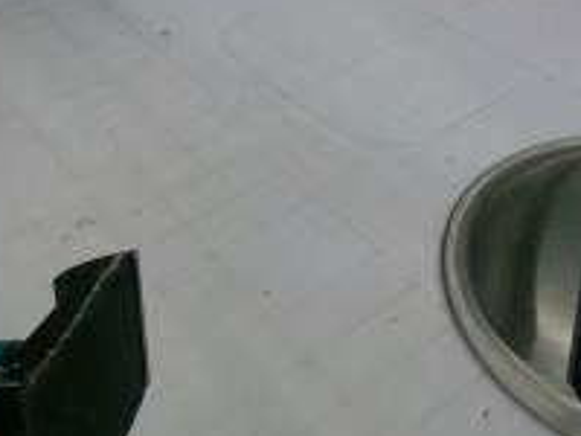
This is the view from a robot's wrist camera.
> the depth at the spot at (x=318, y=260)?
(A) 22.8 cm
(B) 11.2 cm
(A) 22.8 cm
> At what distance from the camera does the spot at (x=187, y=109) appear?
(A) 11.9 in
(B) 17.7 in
(A) 11.9 in
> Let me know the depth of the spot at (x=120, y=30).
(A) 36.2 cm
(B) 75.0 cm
(A) 36.2 cm
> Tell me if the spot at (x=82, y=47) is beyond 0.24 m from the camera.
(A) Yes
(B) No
(A) Yes
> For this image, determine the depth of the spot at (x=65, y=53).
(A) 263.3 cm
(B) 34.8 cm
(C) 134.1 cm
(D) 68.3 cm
(B) 34.8 cm
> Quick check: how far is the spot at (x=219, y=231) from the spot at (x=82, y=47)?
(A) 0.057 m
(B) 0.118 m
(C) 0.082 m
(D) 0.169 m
(D) 0.169 m
